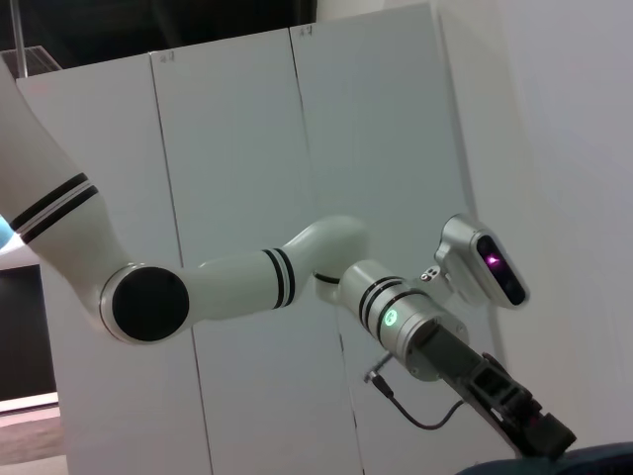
**How far is the surface at (343, 29) from where the picture was taken?**
Approximately 1.52 m

**Depth of the surface at (120, 362) from the viewer?**
Approximately 1.49 m

**What's the depth of the surface at (265, 315) in this frame?**
Approximately 1.48 m

